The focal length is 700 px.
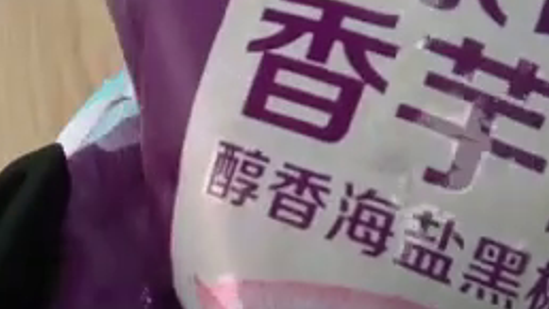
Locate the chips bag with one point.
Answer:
(467, 131)

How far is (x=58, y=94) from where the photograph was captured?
15.87 inches

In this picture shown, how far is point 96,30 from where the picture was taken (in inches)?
17.58

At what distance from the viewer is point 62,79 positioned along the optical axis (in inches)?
16.27

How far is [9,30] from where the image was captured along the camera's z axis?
45.8 cm
